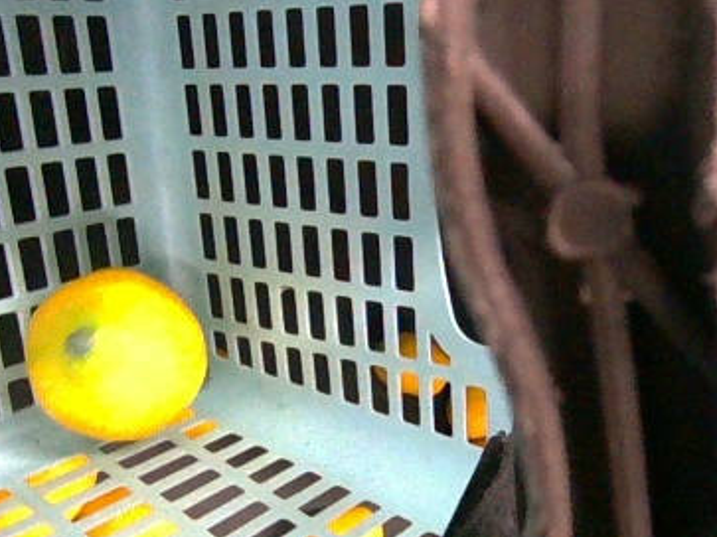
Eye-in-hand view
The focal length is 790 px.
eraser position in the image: Not in this picture
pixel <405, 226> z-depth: 11.0 in
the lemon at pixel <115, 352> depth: 12.1 in
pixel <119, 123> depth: 13.6 in
